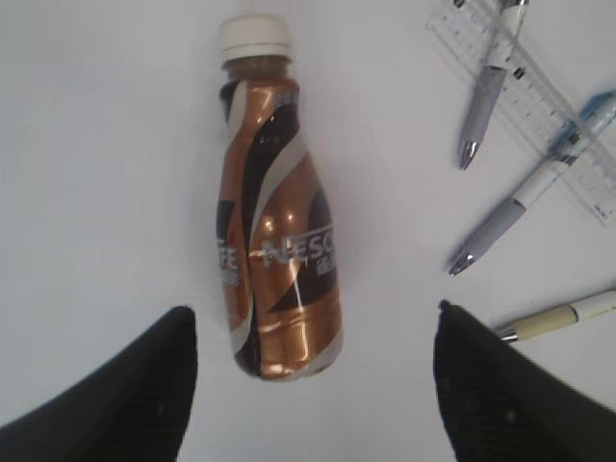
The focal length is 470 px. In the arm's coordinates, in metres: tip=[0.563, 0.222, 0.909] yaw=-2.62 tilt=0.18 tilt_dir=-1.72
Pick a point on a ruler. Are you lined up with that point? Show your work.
Ruler: pixel (467, 24)
Spot straight below the gripper: (291, 239)
Offset right in the image ≈ 0.097 m
Offset up in the image ≈ 0.099 m
Image right, in the arm's axes = (cos(yaw), sin(yaw)) = (cos(-2.62), sin(-2.62)) = (-0.867, -0.498)
Image up, in the arm's axes = (-sin(yaw), cos(yaw)) = (0.498, -0.867)
Move = offset right · image right + offset up · image up = 0.097 · (-0.867, -0.498) + 0.099 · (0.498, -0.867) = (-0.035, -0.134) m
Target = tip + move = (0.563, 0.222) + (-0.035, -0.134) = (0.528, 0.088) m
Distance to move = √((-0.035)² + (-0.134)²) = 0.138 m
Lined up (within 0.02 m)? 0.138 ≥ 0.02, so no
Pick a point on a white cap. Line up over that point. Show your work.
White cap: pixel (251, 34)
Spot straight below the gripper: (291, 239)
Offset right in the image ≈ -0.016 m
Offset up in the image ≈ 0.087 m
Image right, in the arm's axes = (cos(yaw), sin(yaw)) = (cos(-2.62), sin(-2.62)) = (-0.867, -0.498)
Image up, in the arm's axes = (-sin(yaw), cos(yaw)) = (0.498, -0.867)
Move = offset right · image right + offset up · image up = -0.016 · (-0.867, -0.498) + 0.087 · (0.498, -0.867) = (0.057, -0.067) m
Target = tip + move = (0.563, 0.222) + (0.057, -0.067) = (0.620, 0.155) m
Distance to move = √(0.057² + (-0.067)²) = 0.088 m
Lined up before moving (within 0.02 m)? 0.088 ≥ 0.02, so no
